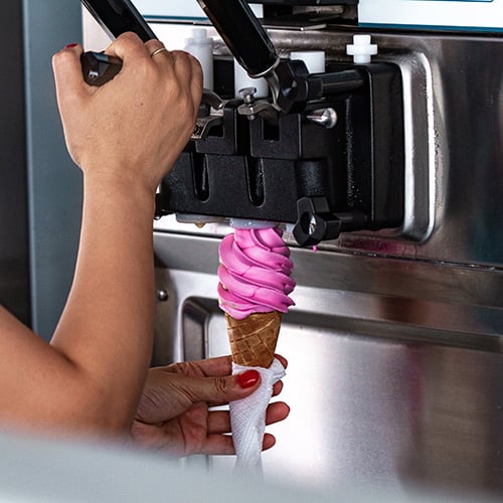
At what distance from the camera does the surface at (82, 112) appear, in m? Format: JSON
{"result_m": 1.341}
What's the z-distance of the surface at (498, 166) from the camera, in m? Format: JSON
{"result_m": 1.472}
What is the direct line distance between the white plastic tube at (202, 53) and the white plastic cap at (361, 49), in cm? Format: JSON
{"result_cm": 17.5}
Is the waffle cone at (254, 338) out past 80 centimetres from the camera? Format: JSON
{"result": true}
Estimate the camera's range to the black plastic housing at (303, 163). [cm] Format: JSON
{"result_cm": 143.9}
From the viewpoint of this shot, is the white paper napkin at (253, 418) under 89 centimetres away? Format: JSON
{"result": false}
